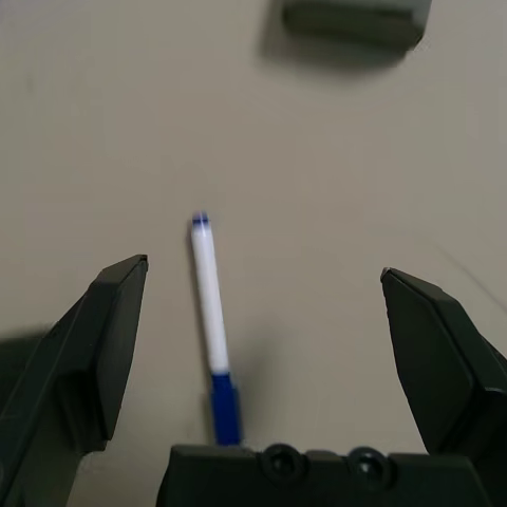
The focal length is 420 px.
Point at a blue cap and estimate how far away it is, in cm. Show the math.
Pixel: (224, 395)
Edges: (212, 411), (238, 408)
Size in pixels = sqrt((238 - 212)^2 + (411 - 408)^2) = 26 px
Actual size: about 1.2 cm
Depth = focal length * actual size / size in pixels = 420 * 1.2 / 26 = 19.4 cm
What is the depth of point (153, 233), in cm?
20.0
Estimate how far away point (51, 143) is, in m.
0.207
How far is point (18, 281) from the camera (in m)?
0.210
